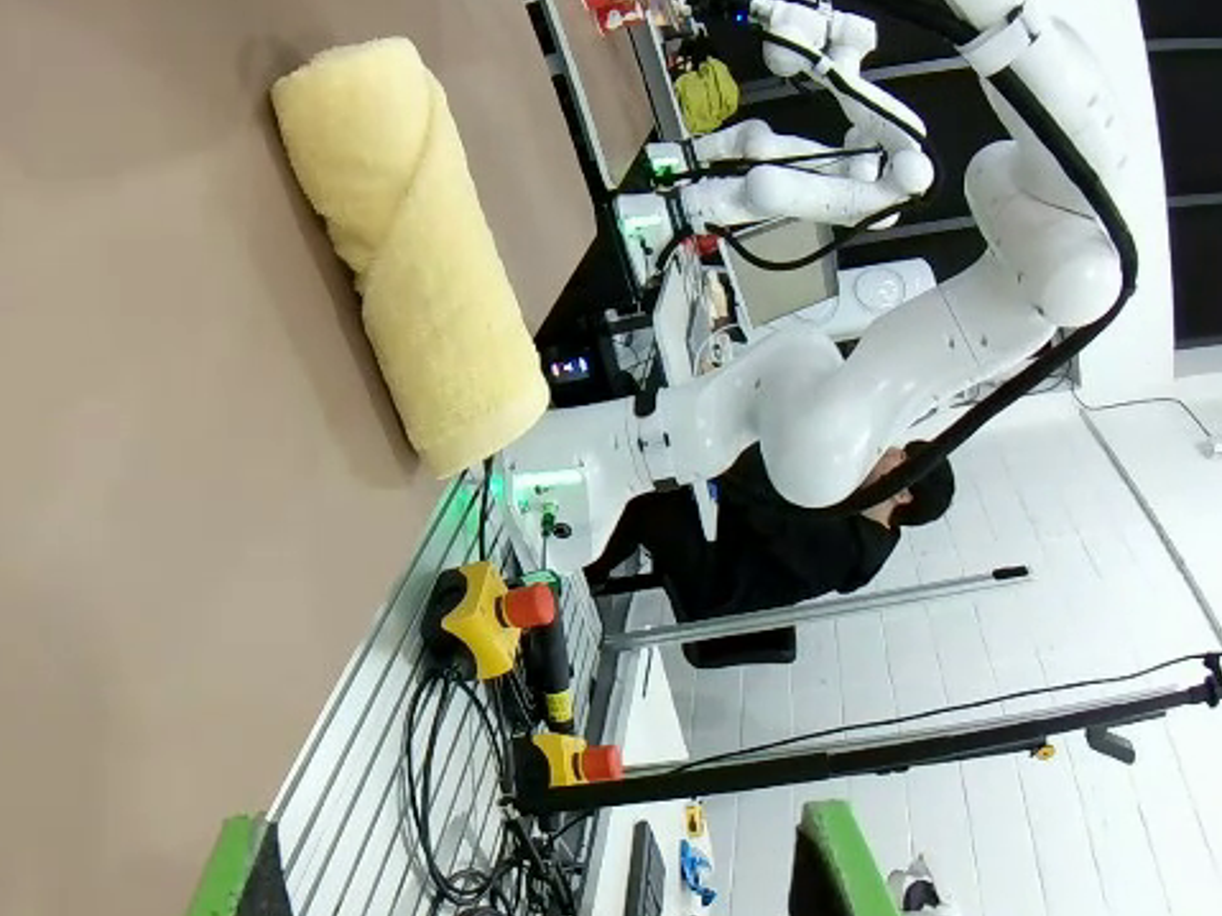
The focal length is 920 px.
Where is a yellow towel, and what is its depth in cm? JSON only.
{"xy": [409, 233], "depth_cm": 40.8}
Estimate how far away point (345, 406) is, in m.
0.434
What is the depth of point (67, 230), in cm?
26.8
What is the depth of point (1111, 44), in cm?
308.0
